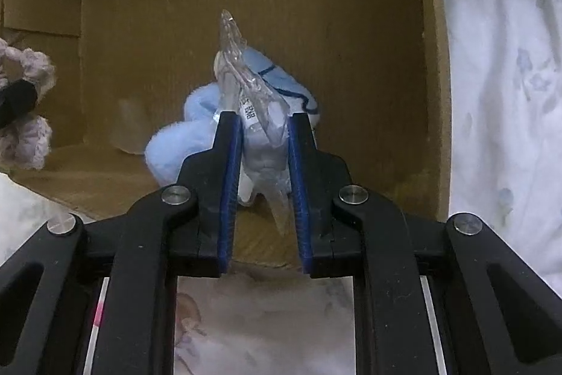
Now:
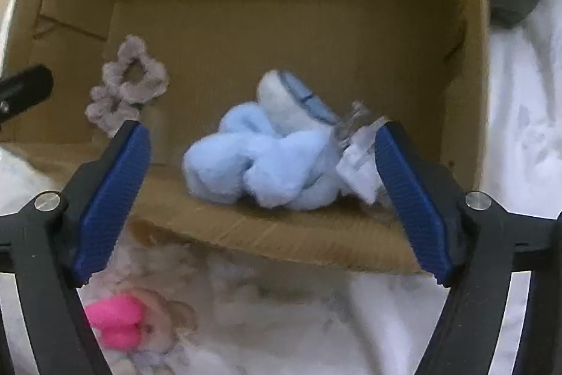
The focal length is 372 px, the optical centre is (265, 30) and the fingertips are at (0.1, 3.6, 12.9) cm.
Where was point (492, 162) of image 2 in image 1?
[489, 119]
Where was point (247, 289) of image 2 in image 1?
[236, 279]
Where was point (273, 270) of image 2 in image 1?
[247, 266]
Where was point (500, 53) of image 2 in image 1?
out of view
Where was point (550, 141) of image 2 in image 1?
[557, 86]
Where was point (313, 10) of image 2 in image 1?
out of view
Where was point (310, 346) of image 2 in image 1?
[310, 331]
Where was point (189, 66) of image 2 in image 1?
[160, 51]
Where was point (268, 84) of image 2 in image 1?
[220, 61]
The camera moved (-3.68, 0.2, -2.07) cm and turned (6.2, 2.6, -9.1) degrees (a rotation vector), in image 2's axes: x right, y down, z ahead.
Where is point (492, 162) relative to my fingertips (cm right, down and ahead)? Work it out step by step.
In image 1: (489, 119)
Lens distortion: too large to triangulate
Estimated depth ≈ 18.7 cm
Right of the camera ≈ 13.9 cm
Down from the camera ≈ 8.1 cm
Offset = (right, down, depth) − fingertips = (13.9, 8.1, 18.7) − (0.1, 3.6, 12.9) = (13.8, 4.5, 5.8) cm
Between the fingers? no
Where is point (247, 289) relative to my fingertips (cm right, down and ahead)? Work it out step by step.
In image 1: (236, 279)
Lens distortion: too large to triangulate
Estimated depth ≈ 19.4 cm
Right of the camera ≈ -1.2 cm
Down from the camera ≈ 16.4 cm
Offset = (right, down, depth) − fingertips = (-1.2, 16.4, 19.4) − (0.1, 3.6, 12.9) = (-1.3, 12.8, 6.5) cm
Between the fingers? no
